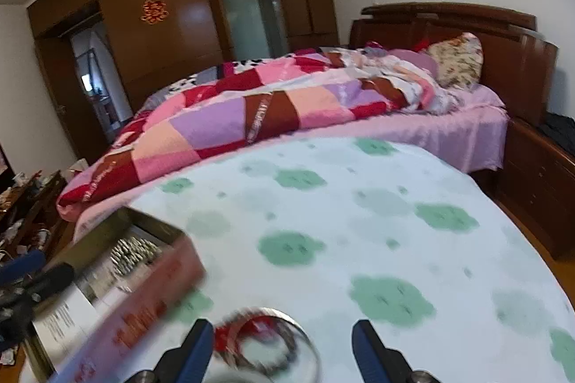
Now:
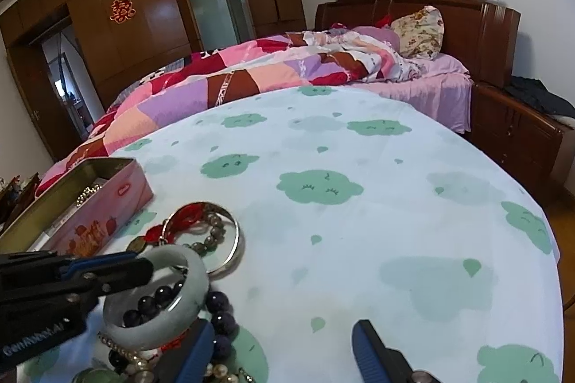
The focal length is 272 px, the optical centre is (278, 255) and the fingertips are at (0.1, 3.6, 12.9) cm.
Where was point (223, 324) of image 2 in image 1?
out of view
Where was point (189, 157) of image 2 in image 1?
[242, 223]
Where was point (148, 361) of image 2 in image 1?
out of view
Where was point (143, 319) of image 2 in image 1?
out of view
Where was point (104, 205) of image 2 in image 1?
[153, 289]
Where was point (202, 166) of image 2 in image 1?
[259, 241]
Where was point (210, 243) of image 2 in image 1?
[284, 365]
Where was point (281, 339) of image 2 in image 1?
out of view
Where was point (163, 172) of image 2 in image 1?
[213, 237]
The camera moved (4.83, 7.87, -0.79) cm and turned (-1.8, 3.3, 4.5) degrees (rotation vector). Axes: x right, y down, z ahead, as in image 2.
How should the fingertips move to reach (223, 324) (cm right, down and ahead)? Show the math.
In image 1: out of view, so can't triangulate
Depth by eye ≈ 13.8 cm
Right of the camera ≈ -2.9 cm
Down from the camera ≈ 3.7 cm
Offset = (right, down, depth) - fingertips = (-2.9, 3.7, 13.8) - (0.1, 3.6, 12.9) = (-3.0, 0.1, 0.9) cm
Between the fingers? maybe
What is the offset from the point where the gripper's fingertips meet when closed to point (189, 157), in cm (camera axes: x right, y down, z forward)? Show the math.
In image 1: (242, 223)
Lens distortion: too large to triangulate
Depth by eye ≈ 30.6 cm
Right of the camera ≈ -11.0 cm
Down from the camera ≈ -12.0 cm
Offset = (right, down, depth) - fingertips = (-11.0, -12.0, 30.6) - (0.1, 3.6, 12.9) = (-11.1, -15.6, 17.7) cm
Between the fingers? no
